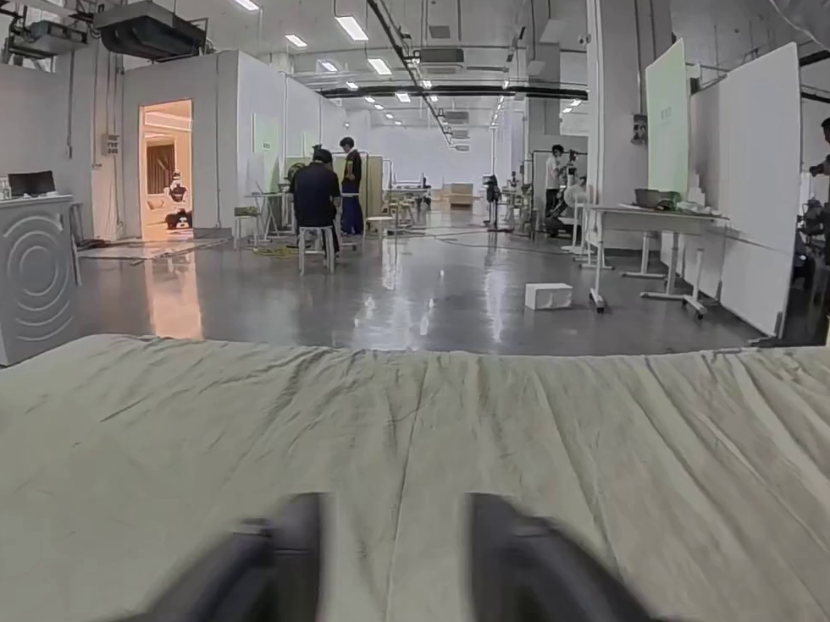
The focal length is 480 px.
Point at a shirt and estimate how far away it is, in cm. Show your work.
Location: (313, 186)
Endpoints: (315, 162), (315, 227)
Apparent size = 227 - 162 = 65 px
Actual size ≈ 59.3 cm
Distance from the camera = focal length · actual size / apparent size = 480 · 59.3 / 65 = 437.9 cm
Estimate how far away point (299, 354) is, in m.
1.008
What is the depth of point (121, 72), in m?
6.525
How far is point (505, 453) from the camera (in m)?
0.616
